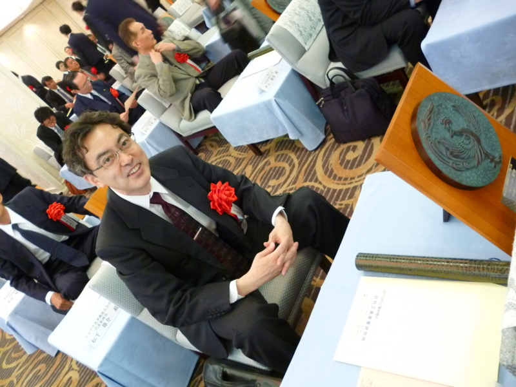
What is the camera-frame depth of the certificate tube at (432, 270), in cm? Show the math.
Edge pixels: (355, 258), (509, 273)
True size across the view: about 34.9 cm
Apparent size = sqrt((509 - 355)^2 + (273 - 258)^2) = 155 px
Focal length: about 420 px
Distance = focal length * true size / apparent size = 420 * 34.9 / 155 = 94.6 cm
